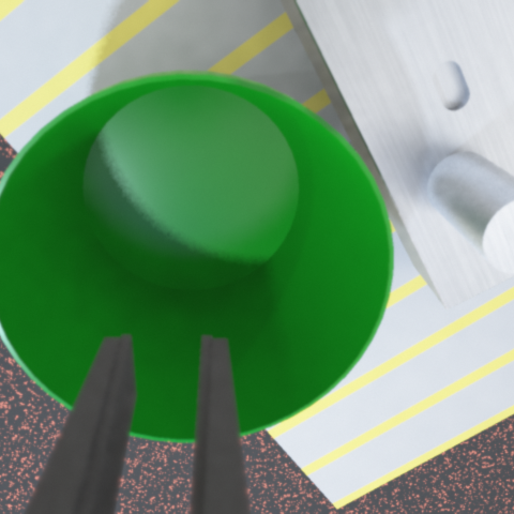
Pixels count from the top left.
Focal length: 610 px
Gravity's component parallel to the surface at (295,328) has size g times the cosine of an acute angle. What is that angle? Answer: 11 deg
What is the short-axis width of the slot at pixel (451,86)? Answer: 0.3in
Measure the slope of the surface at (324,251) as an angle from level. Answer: 77 deg
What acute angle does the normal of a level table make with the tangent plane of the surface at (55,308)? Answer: 10 deg
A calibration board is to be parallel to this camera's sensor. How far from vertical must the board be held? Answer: 64 deg
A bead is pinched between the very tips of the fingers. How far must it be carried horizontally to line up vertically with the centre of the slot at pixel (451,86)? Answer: 3.5in
